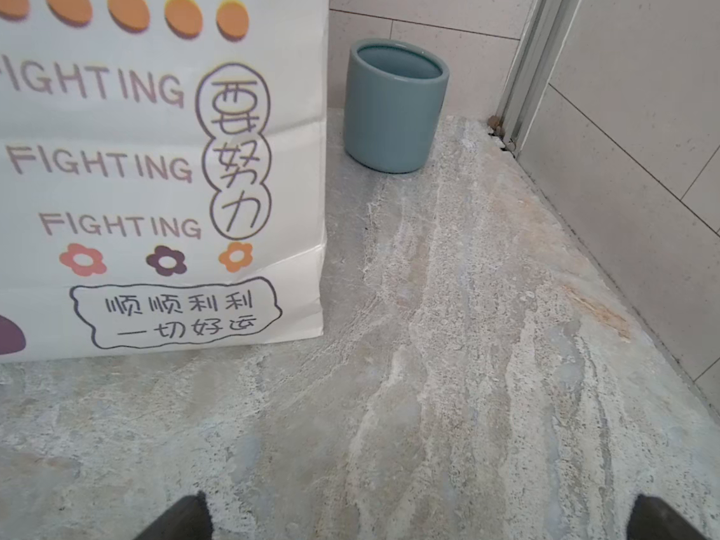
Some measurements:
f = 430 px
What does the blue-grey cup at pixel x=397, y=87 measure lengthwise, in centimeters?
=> about 10.3 cm
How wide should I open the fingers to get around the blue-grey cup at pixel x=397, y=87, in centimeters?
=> about 7.2 cm
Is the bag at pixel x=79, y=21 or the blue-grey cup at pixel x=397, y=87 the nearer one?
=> the bag
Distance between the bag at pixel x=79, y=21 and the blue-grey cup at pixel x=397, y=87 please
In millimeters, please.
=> about 219 mm
